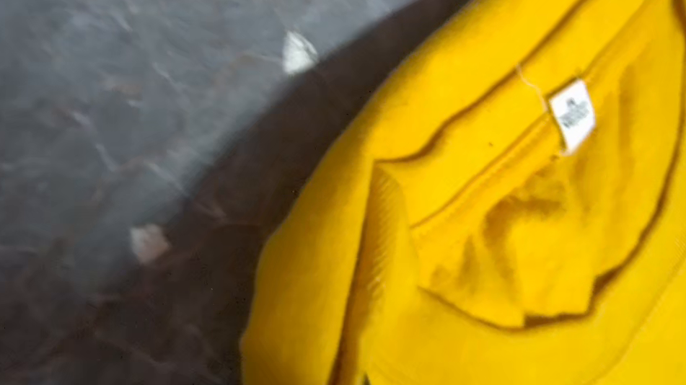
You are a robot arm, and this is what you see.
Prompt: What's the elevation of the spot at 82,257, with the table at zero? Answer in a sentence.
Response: Relative to the table, the height of the spot at 82,257 is 0.0 centimetres.

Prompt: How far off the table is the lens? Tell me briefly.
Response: The camera is 10.0 centimetres above the table.

